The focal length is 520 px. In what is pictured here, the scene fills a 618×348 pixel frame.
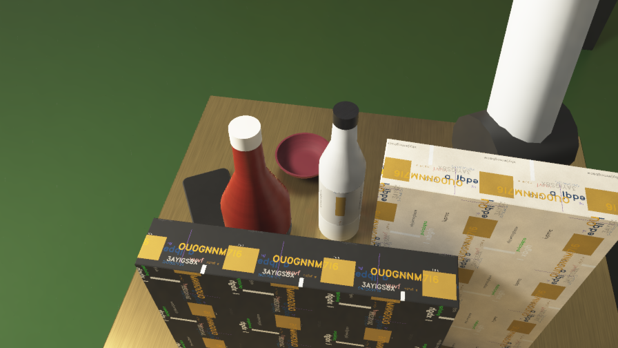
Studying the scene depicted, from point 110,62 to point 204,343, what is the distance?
189.0 centimetres

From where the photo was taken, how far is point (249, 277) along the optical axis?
479 mm

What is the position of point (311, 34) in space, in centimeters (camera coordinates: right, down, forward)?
(1.1, -62.7, 234.7)

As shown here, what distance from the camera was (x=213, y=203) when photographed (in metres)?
0.79

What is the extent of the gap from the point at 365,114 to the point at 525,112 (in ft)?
1.28

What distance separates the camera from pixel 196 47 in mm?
2290

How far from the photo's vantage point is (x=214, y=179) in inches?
32.28

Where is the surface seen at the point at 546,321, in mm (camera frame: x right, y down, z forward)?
(253, 157, 556)

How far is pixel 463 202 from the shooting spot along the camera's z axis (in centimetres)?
43.7

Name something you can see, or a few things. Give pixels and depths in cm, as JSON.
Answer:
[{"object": "bowl", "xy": [301, 155], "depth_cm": 85.7}, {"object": "bottle", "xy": [341, 176], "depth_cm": 64.6}, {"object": "box", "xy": [294, 290], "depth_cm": 48.1}]

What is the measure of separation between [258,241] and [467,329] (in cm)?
28.0

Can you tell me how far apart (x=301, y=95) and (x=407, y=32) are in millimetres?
630

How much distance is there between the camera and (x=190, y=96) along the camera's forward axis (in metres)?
2.09

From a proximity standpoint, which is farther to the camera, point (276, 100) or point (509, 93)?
point (276, 100)

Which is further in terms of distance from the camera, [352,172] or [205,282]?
[352,172]

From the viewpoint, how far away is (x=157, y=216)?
1.72 m

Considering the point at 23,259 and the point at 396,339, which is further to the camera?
the point at 23,259

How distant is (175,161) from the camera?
1871 mm
